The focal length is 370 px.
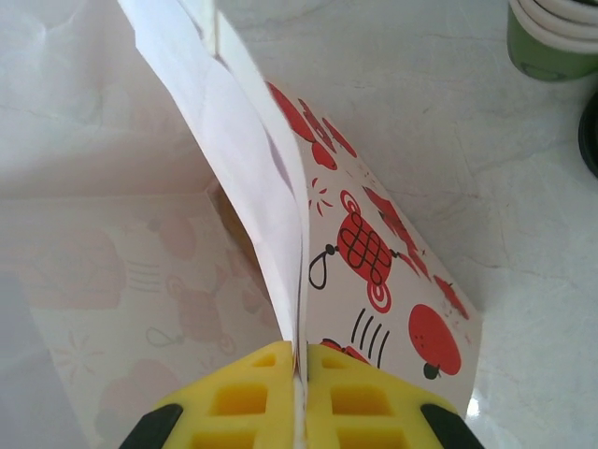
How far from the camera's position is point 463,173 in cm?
27.7

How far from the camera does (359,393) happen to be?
7.0 centimetres

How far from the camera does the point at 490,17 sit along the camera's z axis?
260 mm

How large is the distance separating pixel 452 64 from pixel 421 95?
0.099 ft

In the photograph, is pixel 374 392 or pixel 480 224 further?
pixel 480 224

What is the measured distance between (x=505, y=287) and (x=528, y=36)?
0.568 feet

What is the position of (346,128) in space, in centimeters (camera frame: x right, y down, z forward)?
(4.3, -8.2, 30.9)

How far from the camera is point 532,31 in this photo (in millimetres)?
167

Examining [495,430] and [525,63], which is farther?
[495,430]

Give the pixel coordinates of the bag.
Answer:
(392, 253)

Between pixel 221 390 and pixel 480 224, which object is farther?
pixel 480 224

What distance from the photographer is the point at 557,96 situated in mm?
248

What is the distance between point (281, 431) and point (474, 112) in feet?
0.912

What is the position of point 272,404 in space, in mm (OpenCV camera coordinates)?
(-4, 31, 63)

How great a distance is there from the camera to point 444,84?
0.276 m

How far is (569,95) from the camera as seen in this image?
24.6 centimetres

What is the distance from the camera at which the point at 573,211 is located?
252 millimetres

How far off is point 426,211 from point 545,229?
8.2 centimetres
